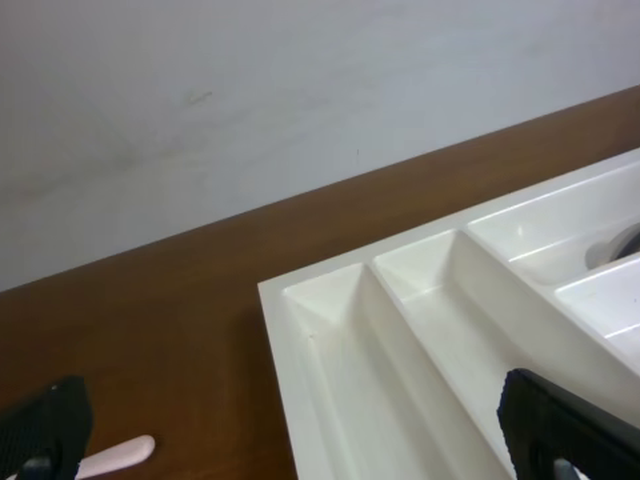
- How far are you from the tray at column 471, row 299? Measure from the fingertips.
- 297 mm
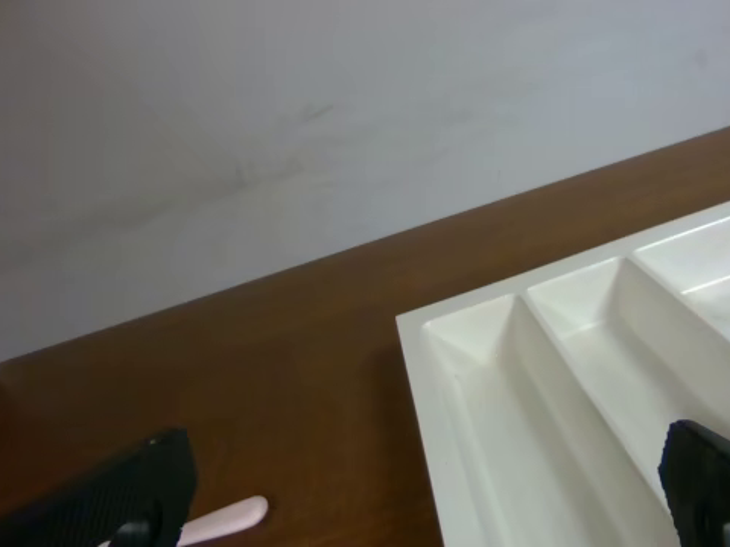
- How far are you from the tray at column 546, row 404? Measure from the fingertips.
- 247 mm
